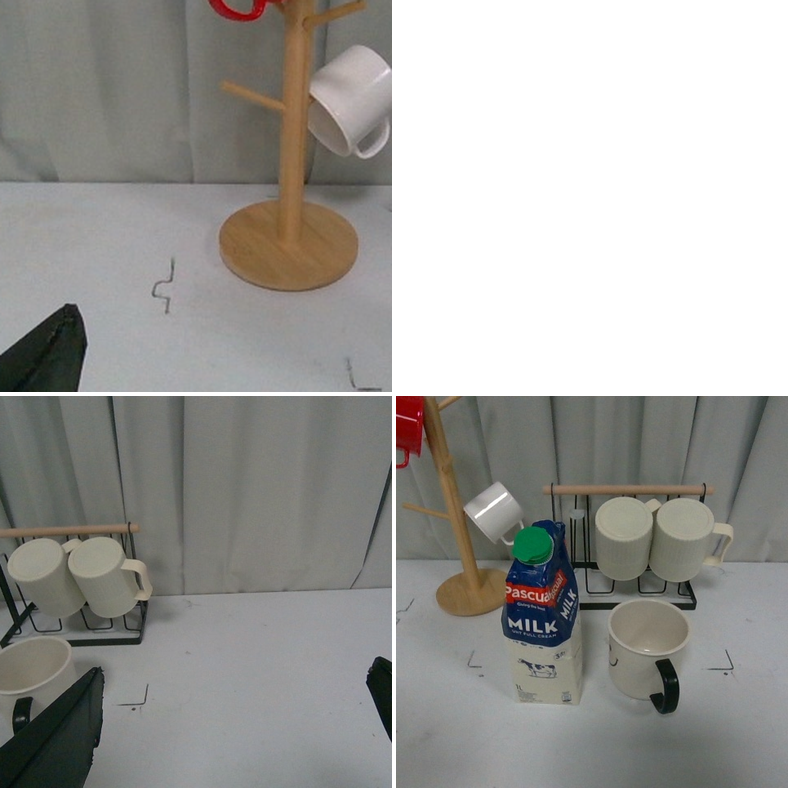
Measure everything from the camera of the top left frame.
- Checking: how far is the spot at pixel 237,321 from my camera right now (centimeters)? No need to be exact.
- Around 46 centimeters.
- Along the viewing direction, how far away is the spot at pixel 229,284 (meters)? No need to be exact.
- Roughly 0.50 meters from the viewpoint.
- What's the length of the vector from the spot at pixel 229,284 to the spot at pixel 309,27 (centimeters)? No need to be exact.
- Best guess: 22 centimeters.
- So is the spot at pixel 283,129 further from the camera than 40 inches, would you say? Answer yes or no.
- no
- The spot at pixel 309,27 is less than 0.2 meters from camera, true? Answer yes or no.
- no
